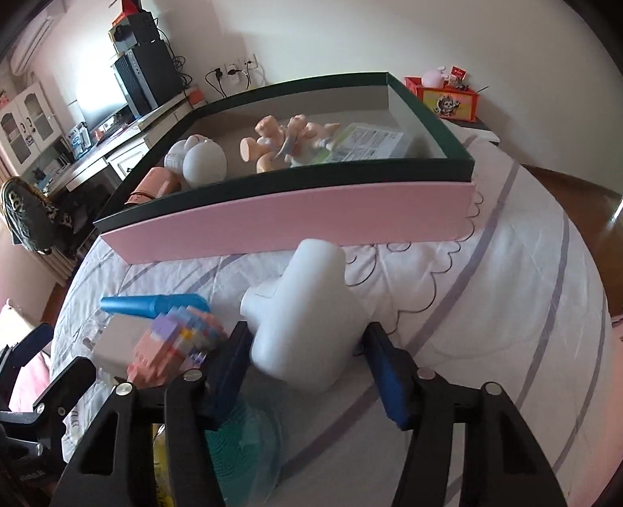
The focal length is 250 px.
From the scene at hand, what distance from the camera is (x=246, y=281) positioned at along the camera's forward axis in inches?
5.98

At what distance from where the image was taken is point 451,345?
10.2 centimetres

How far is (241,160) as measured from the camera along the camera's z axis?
244mm

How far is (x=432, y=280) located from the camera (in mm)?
126

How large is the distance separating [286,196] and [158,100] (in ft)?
3.966

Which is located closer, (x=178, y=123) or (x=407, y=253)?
(x=407, y=253)

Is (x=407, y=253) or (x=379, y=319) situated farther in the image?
(x=407, y=253)

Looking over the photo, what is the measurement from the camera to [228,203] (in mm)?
131

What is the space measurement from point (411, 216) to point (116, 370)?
19.2cm

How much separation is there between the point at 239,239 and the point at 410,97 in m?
0.195

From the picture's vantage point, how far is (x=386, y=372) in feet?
0.261

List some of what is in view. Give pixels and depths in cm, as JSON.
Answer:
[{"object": "pink box", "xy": [292, 220], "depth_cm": 14.0}, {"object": "red box", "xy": [448, 100], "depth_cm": 83.7}, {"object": "pink figurine", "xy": [280, 144], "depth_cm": 16.0}]

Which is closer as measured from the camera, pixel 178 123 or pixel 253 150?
pixel 253 150

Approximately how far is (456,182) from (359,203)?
55mm

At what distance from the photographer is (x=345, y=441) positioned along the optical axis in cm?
8.6

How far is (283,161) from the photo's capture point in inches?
6.39

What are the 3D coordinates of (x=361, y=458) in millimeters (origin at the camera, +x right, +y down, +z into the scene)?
(23, 90, 79)

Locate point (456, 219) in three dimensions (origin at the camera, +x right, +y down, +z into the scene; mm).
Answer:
(86, -21, 127)
